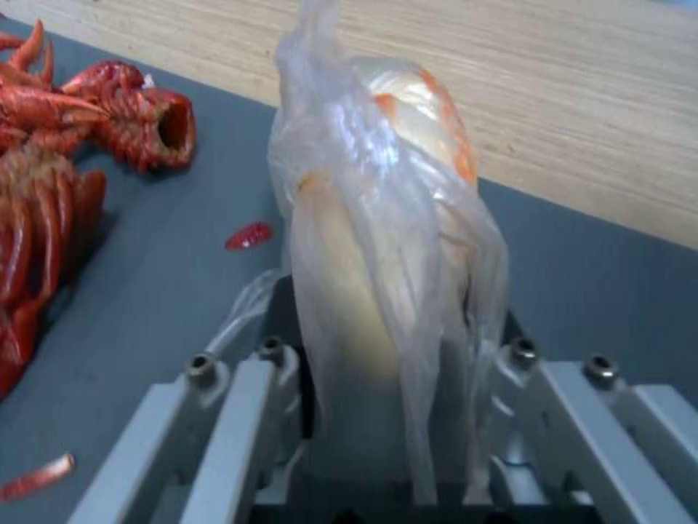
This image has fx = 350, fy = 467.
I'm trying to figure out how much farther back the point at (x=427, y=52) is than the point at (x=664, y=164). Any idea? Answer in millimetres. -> Approx. 37 millimetres
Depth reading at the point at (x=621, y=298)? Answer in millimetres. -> Approx. 119 millimetres
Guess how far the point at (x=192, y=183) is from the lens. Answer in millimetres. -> Approx. 142 millimetres
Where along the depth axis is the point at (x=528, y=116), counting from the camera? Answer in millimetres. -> Approx. 166 millimetres
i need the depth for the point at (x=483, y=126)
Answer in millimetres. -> Approx. 162 millimetres
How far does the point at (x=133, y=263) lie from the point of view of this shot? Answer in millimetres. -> Approx. 124 millimetres
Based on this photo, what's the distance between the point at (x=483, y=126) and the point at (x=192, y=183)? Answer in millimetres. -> Approx. 129 millimetres
